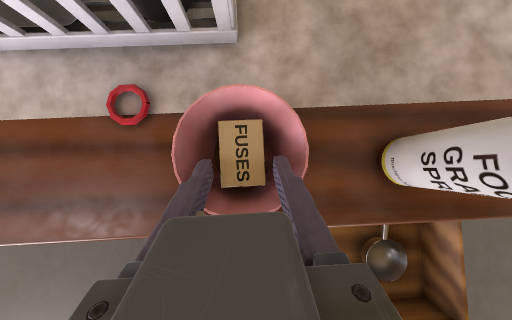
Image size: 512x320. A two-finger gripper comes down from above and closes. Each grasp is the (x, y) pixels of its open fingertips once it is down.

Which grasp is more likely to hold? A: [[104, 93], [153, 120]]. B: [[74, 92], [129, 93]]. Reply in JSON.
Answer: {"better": "A", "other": "finger_hits_object"}

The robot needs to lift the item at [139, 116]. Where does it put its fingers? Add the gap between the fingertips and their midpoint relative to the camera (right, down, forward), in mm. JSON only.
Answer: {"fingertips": [[102, 105], [157, 106]], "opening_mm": 58, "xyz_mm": [-135, -58, 215]}

